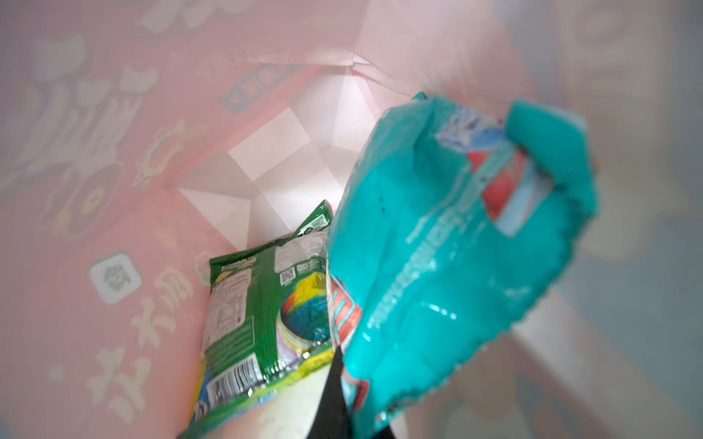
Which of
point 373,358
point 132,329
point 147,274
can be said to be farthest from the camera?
point 147,274

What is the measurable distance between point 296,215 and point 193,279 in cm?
10.6

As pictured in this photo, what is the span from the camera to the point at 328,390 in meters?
0.071

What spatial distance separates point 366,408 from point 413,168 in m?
0.060

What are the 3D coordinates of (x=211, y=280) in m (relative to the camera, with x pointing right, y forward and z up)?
(-0.127, 0.225, -0.055)

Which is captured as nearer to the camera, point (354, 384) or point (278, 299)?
point (354, 384)

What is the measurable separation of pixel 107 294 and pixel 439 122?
0.204m

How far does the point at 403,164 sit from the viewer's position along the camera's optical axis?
6.9 centimetres

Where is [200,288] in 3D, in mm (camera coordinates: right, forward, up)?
(-130, 214, -59)

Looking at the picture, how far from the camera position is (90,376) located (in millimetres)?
128

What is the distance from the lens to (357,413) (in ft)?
0.207

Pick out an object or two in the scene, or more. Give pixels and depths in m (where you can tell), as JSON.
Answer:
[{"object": "teal foil pouch", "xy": [438, 247]}, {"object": "green-and-white snack pack", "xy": [251, 311], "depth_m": 0.173}]

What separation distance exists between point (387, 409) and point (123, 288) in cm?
18.5

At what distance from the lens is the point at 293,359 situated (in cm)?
14.5

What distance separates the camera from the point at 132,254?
175 millimetres

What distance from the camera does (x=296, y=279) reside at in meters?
0.178

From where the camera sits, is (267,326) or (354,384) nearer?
(354,384)

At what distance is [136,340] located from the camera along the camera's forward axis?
6.01 inches
